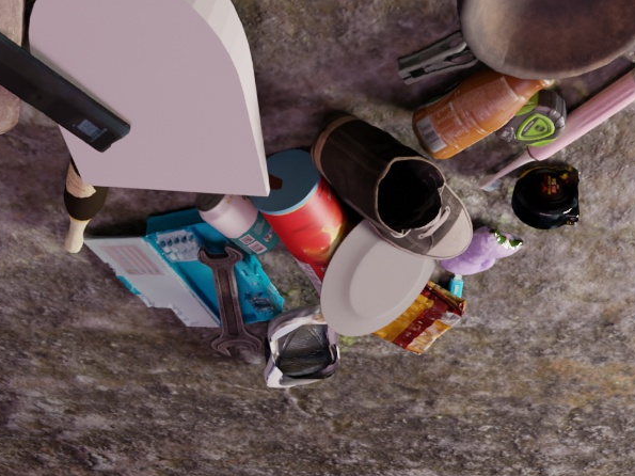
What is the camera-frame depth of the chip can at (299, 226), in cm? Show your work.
Edges: (277, 152), (318, 287)
Actual size parallel to the image plane: about 15.9 cm
Size in the image = sqrt((318 - 277)^2 + (287 - 152)^2) = 141 px
Focal length: about 980 px
Depth = focal length * actual size / size in the image = 980 * 15.9 / 141 = 110.5 cm
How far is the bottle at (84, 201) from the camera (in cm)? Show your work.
Edges: (78, 172), (66, 251)
Actual size parallel to the image plane: about 8.9 cm
Size in the image = sqrt((78 - 66)^2 + (251 - 172)^2) = 80 px
Depth = focal length * actual size / size in the image = 980 * 8.9 / 80 = 109.0 cm
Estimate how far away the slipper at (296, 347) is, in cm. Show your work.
Edges: (301, 308), (301, 385)
Actual size parallel to the image plane: about 10.4 cm
Size in the image = 385 - 308 = 77 px
Depth = focal length * actual size / size in the image = 980 * 10.4 / 77 = 132.4 cm
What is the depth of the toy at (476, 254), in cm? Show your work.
Edges: (444, 270), (507, 234)
Actual size parallel to the image plane: about 8.6 cm
Size in the image = sqrt((507 - 444)^2 + (270 - 234)^2) = 73 px
Depth = focal length * actual size / size in the image = 980 * 8.6 / 73 = 115.5 cm
